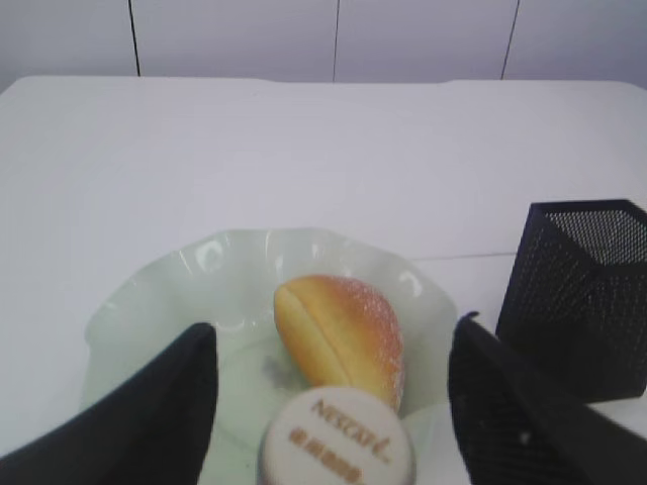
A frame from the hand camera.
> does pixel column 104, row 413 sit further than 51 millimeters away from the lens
yes
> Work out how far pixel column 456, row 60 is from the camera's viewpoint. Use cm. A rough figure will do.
The depth is 110 centimeters.
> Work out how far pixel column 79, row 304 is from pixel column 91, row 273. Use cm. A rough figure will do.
About 4 centimeters.
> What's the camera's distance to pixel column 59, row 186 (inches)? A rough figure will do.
It's about 21 inches away.
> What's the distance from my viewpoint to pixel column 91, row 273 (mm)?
The camera is 414 millimeters from pixel column 91, row 273.
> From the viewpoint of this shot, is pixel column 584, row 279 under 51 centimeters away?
yes
